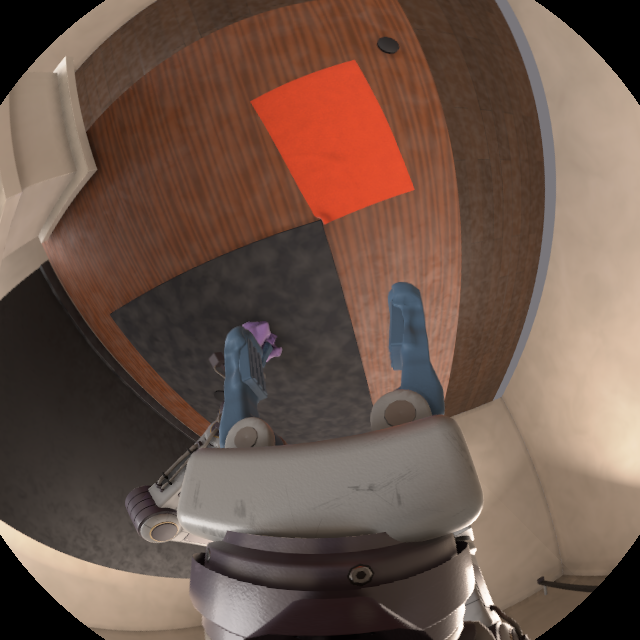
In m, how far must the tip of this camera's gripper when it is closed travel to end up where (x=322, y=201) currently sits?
0.34

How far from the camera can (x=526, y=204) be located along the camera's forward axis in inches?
36.80

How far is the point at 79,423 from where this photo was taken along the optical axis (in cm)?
40.4

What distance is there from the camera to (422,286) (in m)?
0.50

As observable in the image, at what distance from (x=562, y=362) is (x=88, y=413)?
289.6 cm

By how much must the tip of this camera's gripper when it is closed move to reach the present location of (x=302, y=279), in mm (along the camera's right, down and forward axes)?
(-36, -84, 352)

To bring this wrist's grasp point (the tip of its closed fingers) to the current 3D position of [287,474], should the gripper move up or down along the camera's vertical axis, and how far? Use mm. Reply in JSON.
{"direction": "down", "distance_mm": 33}

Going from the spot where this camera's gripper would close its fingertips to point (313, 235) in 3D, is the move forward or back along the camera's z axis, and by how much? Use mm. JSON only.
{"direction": "forward", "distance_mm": 296}

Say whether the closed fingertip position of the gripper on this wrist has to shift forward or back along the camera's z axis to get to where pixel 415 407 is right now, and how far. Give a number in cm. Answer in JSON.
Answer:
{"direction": "back", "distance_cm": 6.3}

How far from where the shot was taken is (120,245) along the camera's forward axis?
0.40m

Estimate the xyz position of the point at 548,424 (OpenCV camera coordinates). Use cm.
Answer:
(222.5, 101.8, 130.2)

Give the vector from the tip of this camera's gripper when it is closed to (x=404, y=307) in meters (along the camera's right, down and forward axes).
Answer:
(0.037, -0.006, -0.027)

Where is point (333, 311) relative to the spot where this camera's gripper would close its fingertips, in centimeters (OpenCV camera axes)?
(3.1, -2.0, 40.3)

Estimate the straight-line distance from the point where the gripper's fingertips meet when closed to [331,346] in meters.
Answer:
0.47

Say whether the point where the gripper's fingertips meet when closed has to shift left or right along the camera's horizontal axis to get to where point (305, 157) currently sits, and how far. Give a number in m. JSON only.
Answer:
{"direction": "left", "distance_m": 0.025}

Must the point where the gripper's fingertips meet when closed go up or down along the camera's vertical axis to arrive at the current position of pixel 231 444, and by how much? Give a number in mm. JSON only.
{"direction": "down", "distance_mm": 42}

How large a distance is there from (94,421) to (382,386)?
3.316 ft

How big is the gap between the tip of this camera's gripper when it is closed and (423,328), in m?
0.06

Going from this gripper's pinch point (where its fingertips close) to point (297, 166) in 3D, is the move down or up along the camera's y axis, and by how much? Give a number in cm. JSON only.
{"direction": "up", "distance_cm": 26.8}

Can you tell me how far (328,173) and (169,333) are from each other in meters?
0.56
